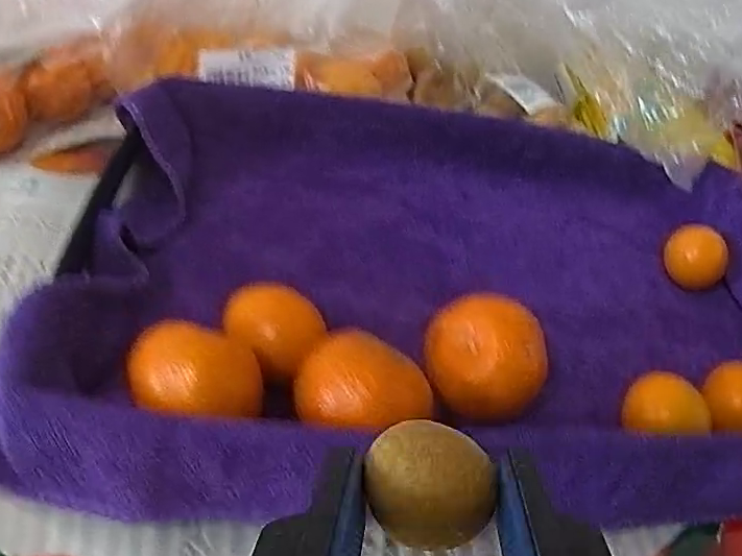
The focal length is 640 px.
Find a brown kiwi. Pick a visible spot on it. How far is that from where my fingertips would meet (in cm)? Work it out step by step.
Where the fingertips would meet: pixel (428, 469), depth ~ 13.1 cm
Brown kiwi: pixel (430, 484), depth ~ 10.9 cm
Ahead = object depth - fingertip depth = 10.9 - 13.1 = -2.2 cm
Right of the fingertips ~ 0.0 cm
Down from the fingertips ~ -0.3 cm
Straight-line distance = sqrt(ahead**2 + right**2 + down**2) = sqrt((-2.2)**2 + 0.0**2 + (-0.3)**2) = 2.2 cm
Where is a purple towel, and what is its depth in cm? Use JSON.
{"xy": [399, 206], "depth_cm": 31.2}
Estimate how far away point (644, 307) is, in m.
0.30
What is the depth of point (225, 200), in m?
0.28
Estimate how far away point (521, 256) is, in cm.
30.5
